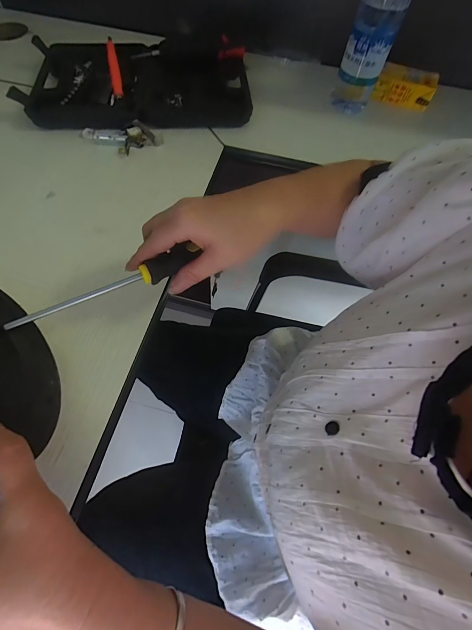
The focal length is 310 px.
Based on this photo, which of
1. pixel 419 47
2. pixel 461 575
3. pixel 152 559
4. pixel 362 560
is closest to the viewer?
pixel 461 575

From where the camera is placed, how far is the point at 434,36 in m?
0.476

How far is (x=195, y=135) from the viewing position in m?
0.452

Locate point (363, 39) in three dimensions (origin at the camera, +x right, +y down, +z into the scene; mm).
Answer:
(176, -385, 406)

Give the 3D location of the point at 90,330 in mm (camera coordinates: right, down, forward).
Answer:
(-150, 13, 319)

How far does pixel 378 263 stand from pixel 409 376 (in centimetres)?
11.4

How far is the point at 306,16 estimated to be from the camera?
0.482m

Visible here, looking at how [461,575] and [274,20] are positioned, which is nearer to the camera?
[461,575]

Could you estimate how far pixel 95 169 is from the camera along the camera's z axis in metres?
0.419

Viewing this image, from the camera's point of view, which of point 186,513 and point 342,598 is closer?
point 342,598

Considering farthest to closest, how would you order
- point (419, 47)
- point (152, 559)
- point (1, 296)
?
1. point (419, 47)
2. point (152, 559)
3. point (1, 296)

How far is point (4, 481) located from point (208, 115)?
0.510 meters

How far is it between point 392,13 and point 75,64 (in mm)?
495

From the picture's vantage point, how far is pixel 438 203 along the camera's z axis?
22.6 cm

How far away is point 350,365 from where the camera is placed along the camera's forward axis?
0.251 metres

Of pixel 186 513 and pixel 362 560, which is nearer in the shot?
pixel 362 560

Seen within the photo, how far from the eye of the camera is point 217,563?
41.9 cm

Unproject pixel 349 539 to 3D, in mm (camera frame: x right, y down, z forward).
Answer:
(67, 131, 203)

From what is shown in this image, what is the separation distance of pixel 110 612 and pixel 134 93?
606 mm

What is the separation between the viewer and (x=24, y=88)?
483 millimetres

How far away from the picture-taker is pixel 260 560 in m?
0.405

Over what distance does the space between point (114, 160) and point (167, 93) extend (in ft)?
0.539

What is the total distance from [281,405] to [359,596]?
0.424 ft
